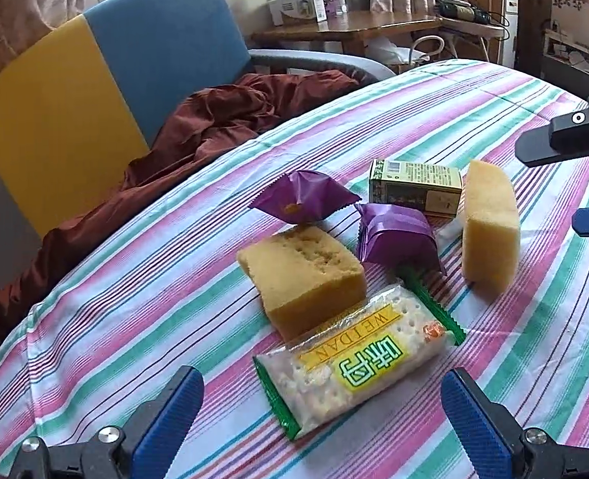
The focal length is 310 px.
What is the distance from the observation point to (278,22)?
1031 millimetres

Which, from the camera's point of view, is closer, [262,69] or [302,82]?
[302,82]

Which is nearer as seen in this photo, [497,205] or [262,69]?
[497,205]

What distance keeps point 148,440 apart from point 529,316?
21.1cm

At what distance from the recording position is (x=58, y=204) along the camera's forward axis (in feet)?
2.088

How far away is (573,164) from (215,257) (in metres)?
0.395

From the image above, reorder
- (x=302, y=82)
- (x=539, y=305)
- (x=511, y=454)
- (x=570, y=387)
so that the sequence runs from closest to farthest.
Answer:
(x=511, y=454)
(x=570, y=387)
(x=539, y=305)
(x=302, y=82)

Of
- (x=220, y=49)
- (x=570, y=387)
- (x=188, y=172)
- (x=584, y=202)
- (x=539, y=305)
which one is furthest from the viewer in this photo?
(x=220, y=49)

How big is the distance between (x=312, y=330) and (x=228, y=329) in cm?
6.2

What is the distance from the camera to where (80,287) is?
26.0 cm

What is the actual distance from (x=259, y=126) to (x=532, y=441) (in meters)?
0.553

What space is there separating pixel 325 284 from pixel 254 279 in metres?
0.040

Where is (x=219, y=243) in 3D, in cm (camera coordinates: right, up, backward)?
(-6.3, -0.2, -25.7)

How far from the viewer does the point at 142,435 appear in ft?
0.219

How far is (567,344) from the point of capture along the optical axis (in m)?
0.131

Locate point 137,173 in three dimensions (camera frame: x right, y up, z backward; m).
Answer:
(-0.263, 0.117, -0.472)

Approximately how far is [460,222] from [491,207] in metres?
0.069

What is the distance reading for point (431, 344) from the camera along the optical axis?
5.68 inches

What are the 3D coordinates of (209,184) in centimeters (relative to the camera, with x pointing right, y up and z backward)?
(-9.0, 5.9, -32.1)

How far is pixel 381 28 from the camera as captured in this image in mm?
751

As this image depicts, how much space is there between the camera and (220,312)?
208mm

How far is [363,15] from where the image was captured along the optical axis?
1015mm

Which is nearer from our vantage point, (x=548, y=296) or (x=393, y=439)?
(x=393, y=439)
